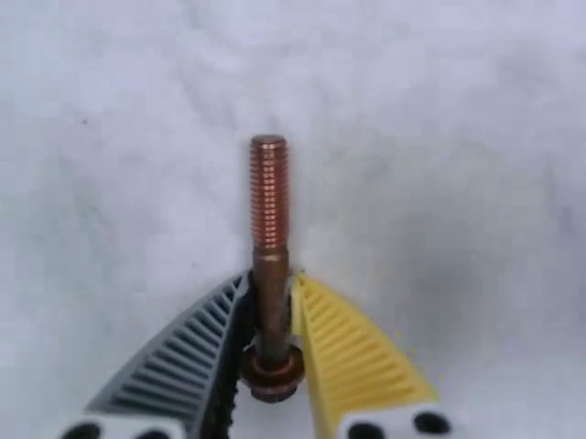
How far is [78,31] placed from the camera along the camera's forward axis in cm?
9.8

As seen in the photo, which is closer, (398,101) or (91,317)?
(398,101)

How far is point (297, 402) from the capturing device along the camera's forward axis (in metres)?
0.150

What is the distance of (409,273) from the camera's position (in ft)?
0.423

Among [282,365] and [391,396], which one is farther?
[282,365]

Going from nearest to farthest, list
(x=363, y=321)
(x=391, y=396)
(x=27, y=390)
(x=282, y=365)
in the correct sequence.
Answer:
(x=391, y=396) < (x=363, y=321) < (x=282, y=365) < (x=27, y=390)

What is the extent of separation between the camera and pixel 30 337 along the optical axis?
5.47 inches

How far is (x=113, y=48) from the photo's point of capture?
0.327 feet

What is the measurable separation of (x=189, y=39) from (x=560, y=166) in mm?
104

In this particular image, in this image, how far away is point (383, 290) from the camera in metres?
0.131

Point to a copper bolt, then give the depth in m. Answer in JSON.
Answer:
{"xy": [267, 210], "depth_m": 0.116}

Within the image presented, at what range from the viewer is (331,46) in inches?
3.95

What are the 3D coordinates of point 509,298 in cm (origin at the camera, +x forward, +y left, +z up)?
(13.4, -7.3, -2.7)

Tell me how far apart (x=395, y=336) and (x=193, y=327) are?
72mm

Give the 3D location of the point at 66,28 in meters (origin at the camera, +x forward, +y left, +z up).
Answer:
(0.098, 0.051, 0.044)

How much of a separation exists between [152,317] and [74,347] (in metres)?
0.030

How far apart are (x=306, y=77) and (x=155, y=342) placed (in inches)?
2.87

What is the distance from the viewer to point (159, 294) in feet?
0.436
